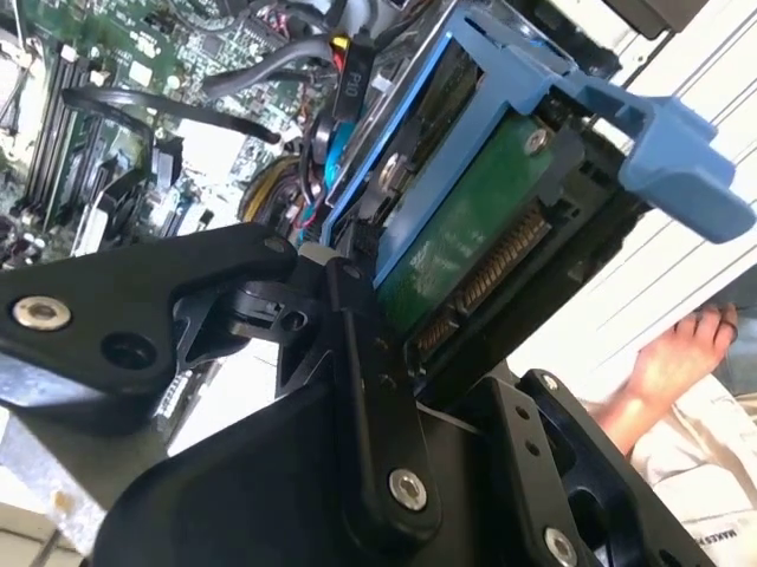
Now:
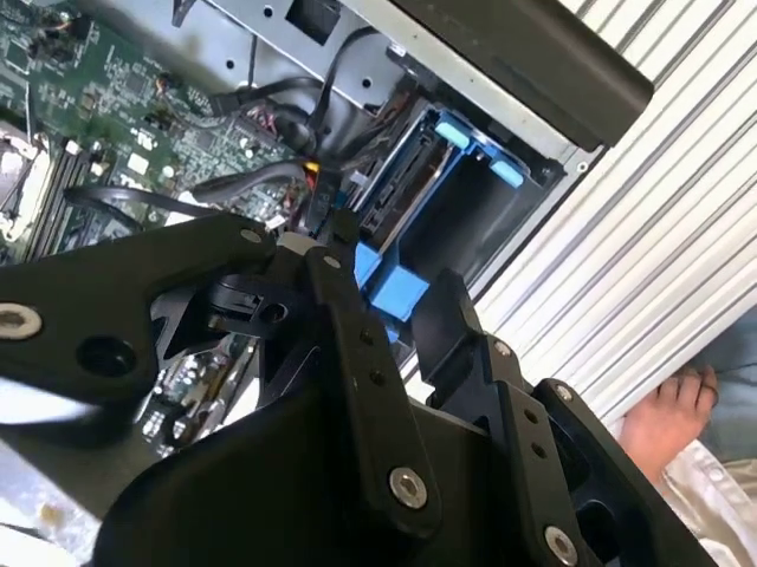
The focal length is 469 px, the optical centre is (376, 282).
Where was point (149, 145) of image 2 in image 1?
[151, 52]
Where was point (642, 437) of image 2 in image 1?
[655, 373]
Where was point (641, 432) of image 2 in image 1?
[654, 369]
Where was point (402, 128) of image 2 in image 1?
[433, 20]
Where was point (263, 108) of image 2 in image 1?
[274, 7]
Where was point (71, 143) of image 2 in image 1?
[67, 48]
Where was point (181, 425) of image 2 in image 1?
hidden
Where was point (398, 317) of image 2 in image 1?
hidden
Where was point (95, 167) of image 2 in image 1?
[94, 75]
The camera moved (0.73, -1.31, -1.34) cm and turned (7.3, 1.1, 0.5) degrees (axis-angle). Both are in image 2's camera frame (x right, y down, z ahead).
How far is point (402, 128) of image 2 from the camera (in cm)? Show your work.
Match in image 1: (433, 20)
Lens distortion: small
Corrected for the turn = (433, 20) rotated by (-7.3, -1.1, -0.5) degrees = (419, 94)
Parallax in y = 94 - 128 = -34 px
Pixels from centre = 94 - 282 = -188 px
Depth = (focal length * move down - pixels from centre * move ahead) / parallax = (469 * (-1.31) - (-188) * (-1.34)) / (-34) = (-614.39 - 251.92) / (-34) = -866.31 / (-34) = 25.5 cm
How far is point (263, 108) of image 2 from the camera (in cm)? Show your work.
Match in image 1: (274, 7)
Lens distortion: small
Corrected for the turn = (274, 7) rotated by (-7.3, -1.1, -0.5) degrees = (269, 82)
Parallax in y = 82 - 108 = -26 px
Pixels from centre = 82 - 282 = -200 px
Depth = (focal length * move down - pixels from centre * move ahead) / parallax = (469 * (-1.31) - (-200) * (-1.34)) / (-26) = (-614.39 - 268) / (-26) = -882.39 / (-26) = 33.9 cm
